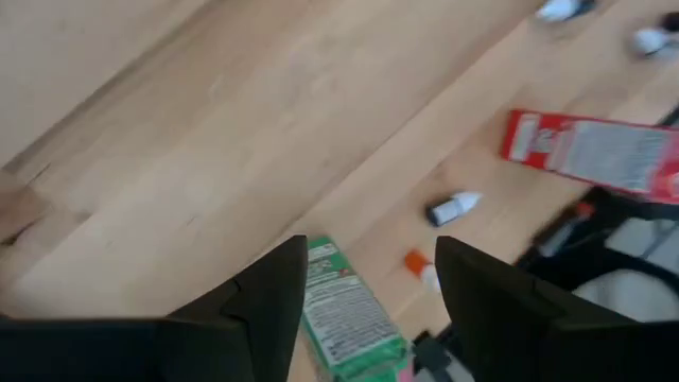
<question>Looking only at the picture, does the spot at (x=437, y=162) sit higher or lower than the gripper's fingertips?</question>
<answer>higher</answer>
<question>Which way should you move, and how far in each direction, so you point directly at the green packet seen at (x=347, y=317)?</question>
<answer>0.008 m left and 0.062 m down</answer>
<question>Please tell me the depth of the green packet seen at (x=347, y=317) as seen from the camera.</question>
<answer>roughly 0.173 m</answer>
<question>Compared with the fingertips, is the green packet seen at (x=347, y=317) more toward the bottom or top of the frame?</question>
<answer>bottom</answer>
